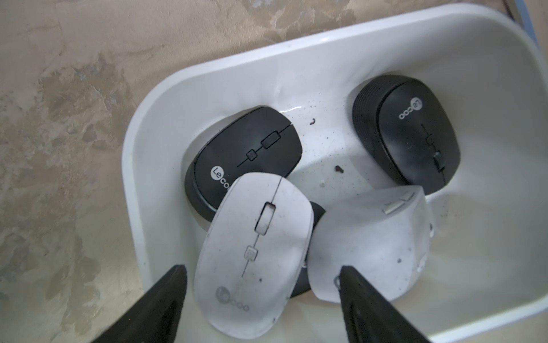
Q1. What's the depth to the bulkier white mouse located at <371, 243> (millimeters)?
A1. 113 millimeters.

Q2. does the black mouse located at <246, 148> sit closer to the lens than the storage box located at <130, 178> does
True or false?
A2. False.

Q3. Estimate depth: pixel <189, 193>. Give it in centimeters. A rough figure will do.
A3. 14 centimeters.

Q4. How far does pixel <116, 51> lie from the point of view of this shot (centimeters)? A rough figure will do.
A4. 16 centimeters.

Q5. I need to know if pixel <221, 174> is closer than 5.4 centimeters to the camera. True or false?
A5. False.

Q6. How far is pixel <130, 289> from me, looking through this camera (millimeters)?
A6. 155 millimeters.

